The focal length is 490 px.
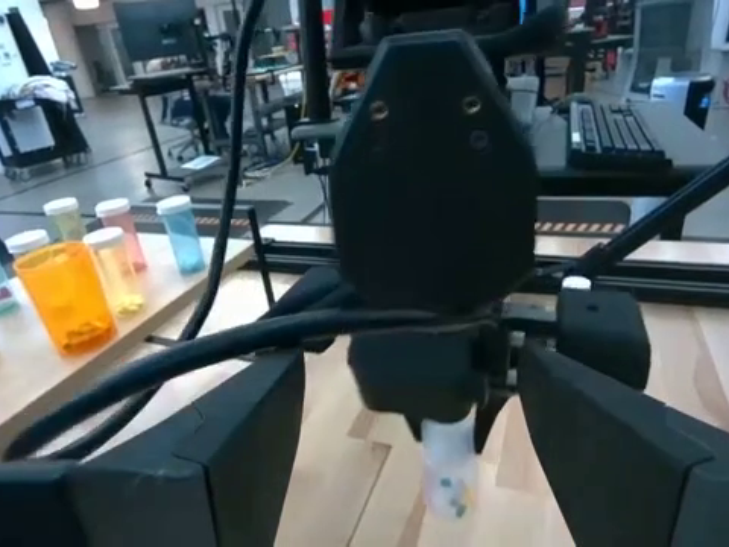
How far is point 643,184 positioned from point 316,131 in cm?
59.2

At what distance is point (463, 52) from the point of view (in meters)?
0.12

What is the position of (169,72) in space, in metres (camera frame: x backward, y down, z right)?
(-3.833, -1.566, -1.519)

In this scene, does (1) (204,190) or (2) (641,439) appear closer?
(2) (641,439)

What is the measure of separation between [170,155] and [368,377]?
192.05 inches

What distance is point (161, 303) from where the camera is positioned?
1.228 ft

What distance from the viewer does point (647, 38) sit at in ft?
10.34

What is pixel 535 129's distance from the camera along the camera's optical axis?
1.07m

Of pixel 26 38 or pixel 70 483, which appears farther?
pixel 26 38

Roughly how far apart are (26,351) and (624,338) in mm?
364

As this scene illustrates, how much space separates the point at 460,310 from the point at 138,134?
574.9 centimetres

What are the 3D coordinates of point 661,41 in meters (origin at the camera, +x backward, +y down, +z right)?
(-3.134, -1.493, 1.913)

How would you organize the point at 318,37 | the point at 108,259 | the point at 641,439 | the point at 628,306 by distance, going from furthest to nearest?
1. the point at 318,37
2. the point at 108,259
3. the point at 628,306
4. the point at 641,439

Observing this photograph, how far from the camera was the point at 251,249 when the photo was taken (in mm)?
462

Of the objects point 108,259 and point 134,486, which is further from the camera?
point 108,259

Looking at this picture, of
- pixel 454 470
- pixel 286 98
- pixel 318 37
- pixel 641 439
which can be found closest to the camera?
pixel 641 439

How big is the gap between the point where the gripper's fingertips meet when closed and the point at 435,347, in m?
0.07

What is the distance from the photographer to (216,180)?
13.547 ft

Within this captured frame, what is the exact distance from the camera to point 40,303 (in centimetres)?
31.3

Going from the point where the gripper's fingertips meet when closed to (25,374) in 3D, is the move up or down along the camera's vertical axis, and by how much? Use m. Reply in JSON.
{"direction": "down", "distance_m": 0.044}

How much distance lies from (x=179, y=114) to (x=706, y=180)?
4585 mm

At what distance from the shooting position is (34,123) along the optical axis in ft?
15.66

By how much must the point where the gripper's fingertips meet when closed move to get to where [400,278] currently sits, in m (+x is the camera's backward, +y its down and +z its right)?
(-0.033, -0.019, -0.001)

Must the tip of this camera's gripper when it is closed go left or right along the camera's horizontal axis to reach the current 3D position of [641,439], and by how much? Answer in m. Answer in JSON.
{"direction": "right", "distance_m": 0.026}

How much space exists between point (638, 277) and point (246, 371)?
2.032 feet

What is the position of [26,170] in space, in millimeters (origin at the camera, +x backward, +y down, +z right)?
(-4837, -1009, -3327)

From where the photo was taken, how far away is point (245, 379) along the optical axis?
85 millimetres
